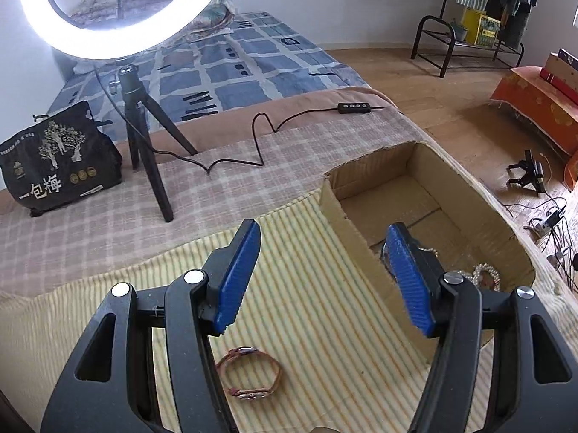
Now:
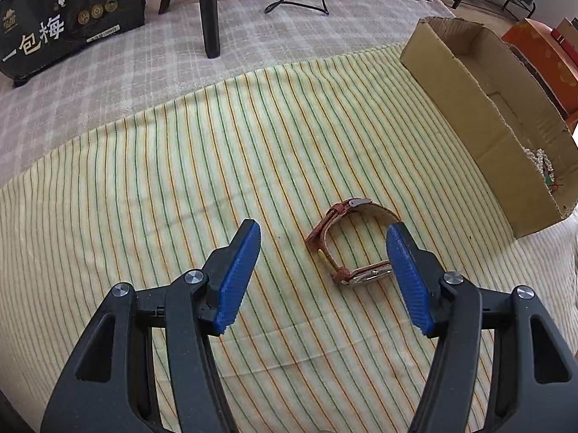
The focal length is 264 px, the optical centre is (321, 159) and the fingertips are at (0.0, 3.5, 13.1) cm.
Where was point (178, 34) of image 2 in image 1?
[142, 198]
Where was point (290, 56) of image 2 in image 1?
[220, 222]
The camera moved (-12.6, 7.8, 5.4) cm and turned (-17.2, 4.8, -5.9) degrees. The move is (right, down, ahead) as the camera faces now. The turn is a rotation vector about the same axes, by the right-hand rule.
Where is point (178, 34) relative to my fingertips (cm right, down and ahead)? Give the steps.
Match in image 1: (142, 198)
Lens distortion: too large to triangulate
Depth ≈ 24.0 cm
Right of the camera ≈ -16.2 cm
Down from the camera ≈ -14.1 cm
From the fingertips = (right, down, depth) − fingertips = (-16.2, -14.1, 24.0) − (0.0, 3.5, 13.1) = (-16.2, -17.6, 10.9) cm
Would closing now pinch that exact spot? no
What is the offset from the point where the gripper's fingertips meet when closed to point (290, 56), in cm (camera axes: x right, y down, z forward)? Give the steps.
Match in image 1: (220, 222)
Lens distortion: too large to triangulate
Depth ≈ 25.2 cm
Right of the camera ≈ -3.1 cm
Down from the camera ≈ -10.5 cm
From the fingertips = (right, down, depth) − fingertips = (-3.1, -10.5, 25.2) − (0.0, 3.5, 13.1) = (-3.1, -14.0, 12.1) cm
Would closing now pinch that exact spot? no
